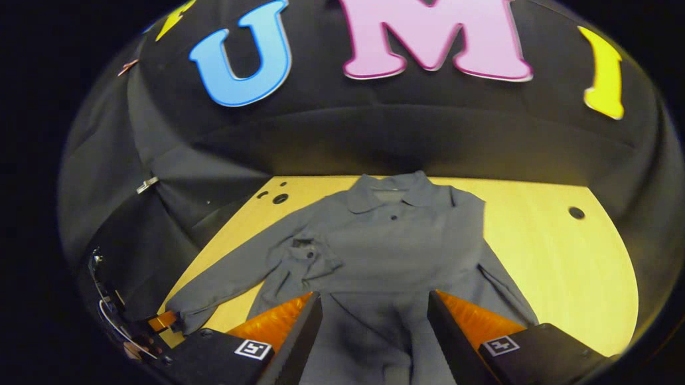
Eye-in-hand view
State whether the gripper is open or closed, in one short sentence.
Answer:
The gripper is open.
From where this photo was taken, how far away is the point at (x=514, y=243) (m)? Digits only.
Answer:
0.307
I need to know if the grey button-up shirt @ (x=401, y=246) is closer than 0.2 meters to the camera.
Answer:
no
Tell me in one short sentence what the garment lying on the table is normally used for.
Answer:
It is normally worn to cover the upper body and arms.
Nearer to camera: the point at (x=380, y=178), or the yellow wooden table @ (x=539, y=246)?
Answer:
yellow wooden table @ (x=539, y=246)
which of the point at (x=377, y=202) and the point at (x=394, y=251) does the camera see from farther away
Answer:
point at (x=377, y=202)
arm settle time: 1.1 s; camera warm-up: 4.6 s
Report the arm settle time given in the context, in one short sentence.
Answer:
The arm settle time is 1.1 s.
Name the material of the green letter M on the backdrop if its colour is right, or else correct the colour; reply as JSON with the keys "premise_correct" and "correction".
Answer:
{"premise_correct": false, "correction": "The letter M is pink, not green."}
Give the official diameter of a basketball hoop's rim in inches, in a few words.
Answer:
18 inches
